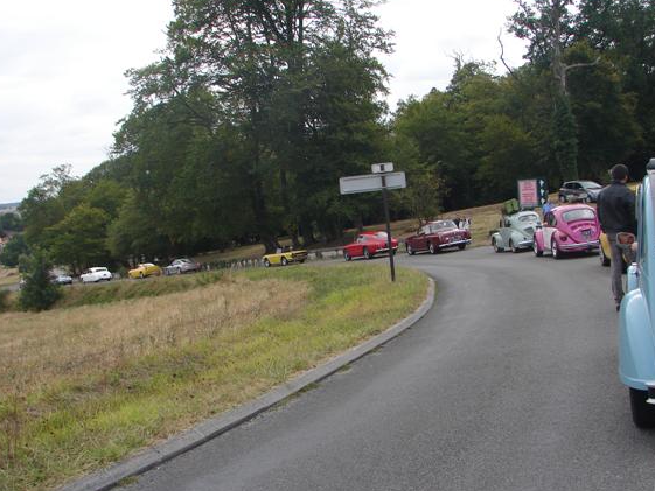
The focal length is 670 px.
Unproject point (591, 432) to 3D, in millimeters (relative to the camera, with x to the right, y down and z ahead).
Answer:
(2030, 1437, 5173)

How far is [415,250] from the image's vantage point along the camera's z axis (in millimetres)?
35545

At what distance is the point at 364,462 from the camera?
5044mm

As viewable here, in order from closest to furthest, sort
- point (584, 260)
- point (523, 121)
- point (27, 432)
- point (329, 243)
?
point (27, 432)
point (584, 260)
point (329, 243)
point (523, 121)

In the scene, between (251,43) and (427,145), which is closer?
(251,43)

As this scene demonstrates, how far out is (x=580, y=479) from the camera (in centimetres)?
429

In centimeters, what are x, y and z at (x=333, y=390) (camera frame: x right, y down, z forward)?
(7, 167, 774)

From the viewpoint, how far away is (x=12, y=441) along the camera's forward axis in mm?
6200

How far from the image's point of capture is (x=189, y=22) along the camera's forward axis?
154ft

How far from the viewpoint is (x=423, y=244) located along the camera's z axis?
34.6 meters

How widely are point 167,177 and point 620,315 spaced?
50.8m

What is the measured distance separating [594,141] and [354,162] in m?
29.4

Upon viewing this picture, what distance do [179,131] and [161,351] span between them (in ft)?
136

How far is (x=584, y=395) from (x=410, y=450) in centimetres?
200

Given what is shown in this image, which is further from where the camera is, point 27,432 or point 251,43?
point 251,43

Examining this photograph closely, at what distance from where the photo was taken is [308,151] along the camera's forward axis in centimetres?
4776

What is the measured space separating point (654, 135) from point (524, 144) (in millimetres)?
12999

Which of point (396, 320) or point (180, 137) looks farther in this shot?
point (180, 137)

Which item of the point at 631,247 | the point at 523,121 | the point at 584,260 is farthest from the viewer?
the point at 523,121

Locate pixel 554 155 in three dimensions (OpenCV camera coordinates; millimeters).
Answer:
(21089, -8373, 62535)

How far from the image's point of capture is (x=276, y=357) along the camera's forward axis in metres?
9.60

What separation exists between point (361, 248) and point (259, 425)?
104ft

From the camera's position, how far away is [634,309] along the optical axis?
5.27 meters
